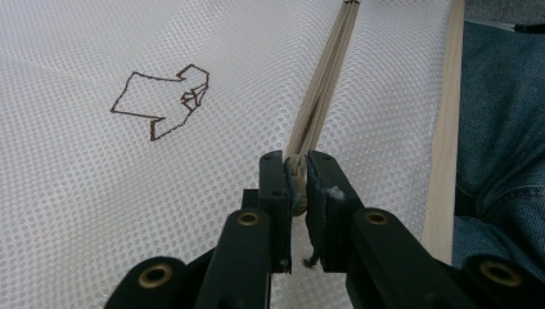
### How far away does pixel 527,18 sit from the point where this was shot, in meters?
1.026 m

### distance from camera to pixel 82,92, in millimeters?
194 mm

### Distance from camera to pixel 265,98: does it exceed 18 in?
No

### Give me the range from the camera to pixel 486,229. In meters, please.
0.222 m

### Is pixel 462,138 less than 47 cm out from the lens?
Yes

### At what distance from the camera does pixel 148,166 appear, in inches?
6.5 in

